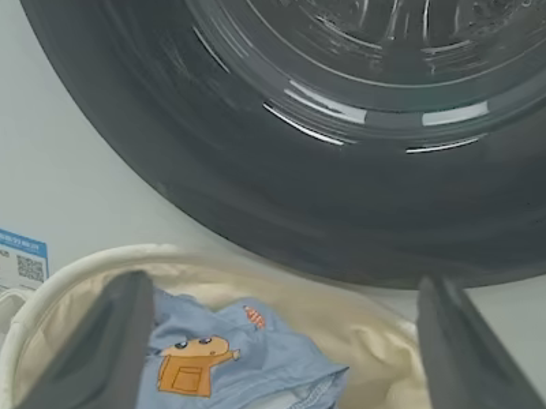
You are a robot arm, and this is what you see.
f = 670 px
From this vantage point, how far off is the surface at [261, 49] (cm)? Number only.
47.8
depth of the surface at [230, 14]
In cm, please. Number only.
47.1
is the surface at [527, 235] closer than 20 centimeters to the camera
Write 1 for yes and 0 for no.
0
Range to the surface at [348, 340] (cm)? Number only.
52.5
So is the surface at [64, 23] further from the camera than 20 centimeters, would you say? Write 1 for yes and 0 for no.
1
